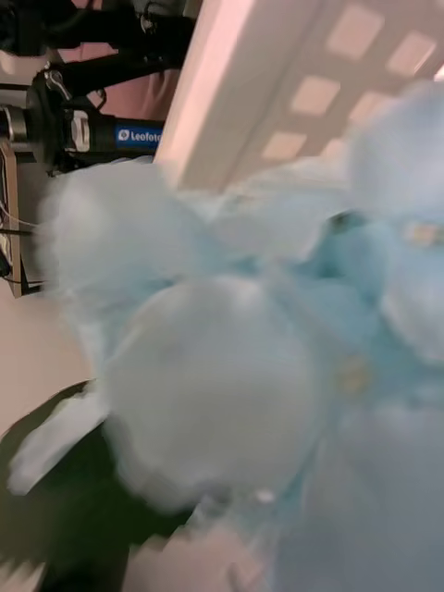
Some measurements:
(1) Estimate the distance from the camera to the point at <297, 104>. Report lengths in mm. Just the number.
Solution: 149
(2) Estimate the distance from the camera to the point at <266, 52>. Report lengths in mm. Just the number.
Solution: 124
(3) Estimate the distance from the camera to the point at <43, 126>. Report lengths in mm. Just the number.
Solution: 435
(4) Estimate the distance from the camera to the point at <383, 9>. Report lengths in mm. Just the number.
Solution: 127
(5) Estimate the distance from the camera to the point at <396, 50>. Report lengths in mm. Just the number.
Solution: 145
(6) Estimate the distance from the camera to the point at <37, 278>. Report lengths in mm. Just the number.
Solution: 1690
